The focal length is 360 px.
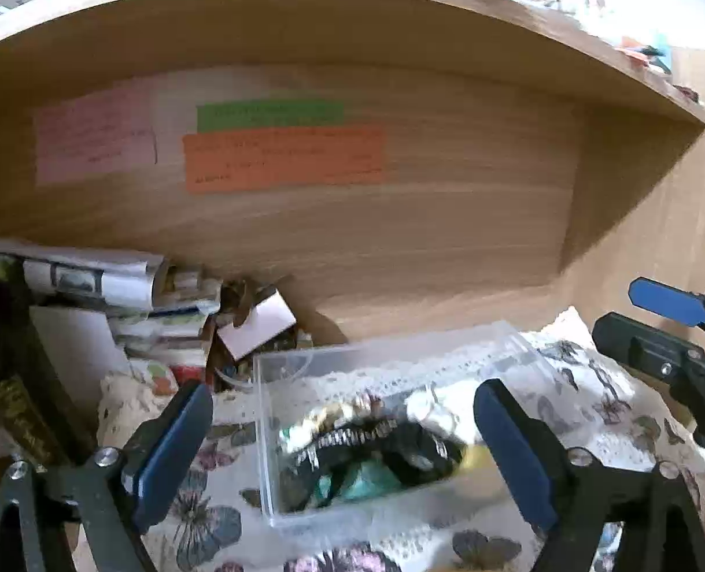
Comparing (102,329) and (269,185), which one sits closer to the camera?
(102,329)

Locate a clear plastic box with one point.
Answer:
(286, 376)

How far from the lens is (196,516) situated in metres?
0.214

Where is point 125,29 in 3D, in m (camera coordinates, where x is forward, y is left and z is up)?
(0.119, 0.117, 0.134)

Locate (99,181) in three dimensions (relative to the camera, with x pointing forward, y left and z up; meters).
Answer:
(0.286, 0.258, 0.108)

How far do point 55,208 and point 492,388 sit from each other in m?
0.419

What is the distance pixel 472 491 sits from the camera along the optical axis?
0.705 feet

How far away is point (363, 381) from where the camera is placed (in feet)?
1.181

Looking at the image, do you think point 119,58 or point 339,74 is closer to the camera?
point 119,58

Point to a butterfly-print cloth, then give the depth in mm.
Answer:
[240,555], 192 mm

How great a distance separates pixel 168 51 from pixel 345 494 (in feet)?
1.103

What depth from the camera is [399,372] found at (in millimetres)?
373

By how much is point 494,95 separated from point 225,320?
1.326 feet

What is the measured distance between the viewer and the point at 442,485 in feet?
0.612

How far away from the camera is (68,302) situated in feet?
0.684

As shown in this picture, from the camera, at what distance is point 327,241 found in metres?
0.393

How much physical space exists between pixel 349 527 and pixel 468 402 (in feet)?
0.471

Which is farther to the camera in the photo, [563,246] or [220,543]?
[563,246]

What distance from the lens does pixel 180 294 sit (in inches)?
11.39
